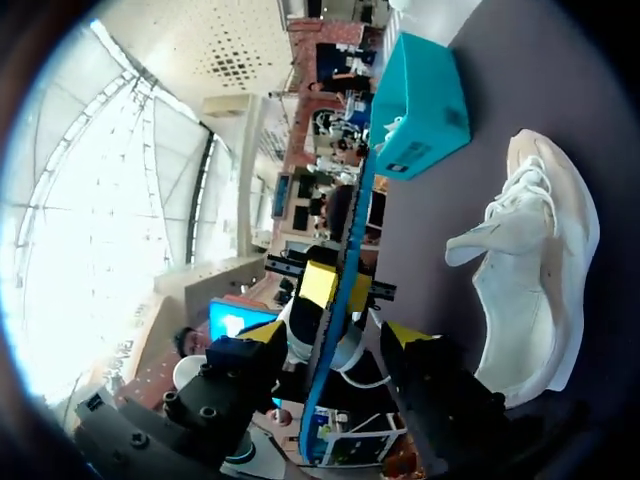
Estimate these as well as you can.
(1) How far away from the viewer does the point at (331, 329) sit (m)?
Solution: 0.075
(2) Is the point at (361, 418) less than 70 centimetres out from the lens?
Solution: no
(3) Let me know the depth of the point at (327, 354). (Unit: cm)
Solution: 7.6
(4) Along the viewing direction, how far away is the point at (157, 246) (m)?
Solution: 5.087
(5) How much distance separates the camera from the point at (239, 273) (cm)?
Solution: 703.4
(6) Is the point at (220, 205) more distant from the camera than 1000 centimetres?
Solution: no
